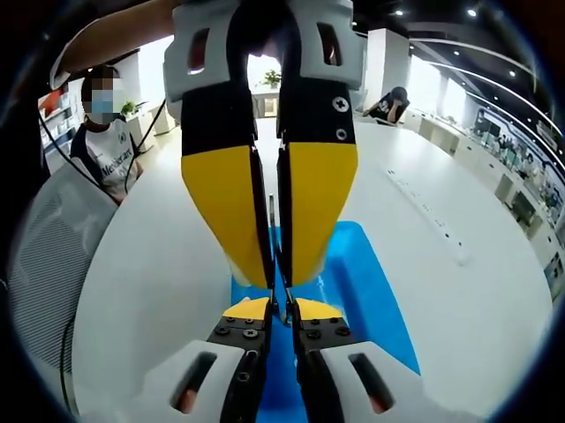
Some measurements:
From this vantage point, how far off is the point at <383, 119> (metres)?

approximately 1.707 metres

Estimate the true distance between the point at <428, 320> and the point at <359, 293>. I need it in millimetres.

approximately 100 millimetres

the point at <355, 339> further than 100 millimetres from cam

no

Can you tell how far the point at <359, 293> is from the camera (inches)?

approximately 6.3 inches

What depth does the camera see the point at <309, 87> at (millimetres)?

approximately 47 millimetres

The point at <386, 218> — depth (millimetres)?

approximately 260 millimetres

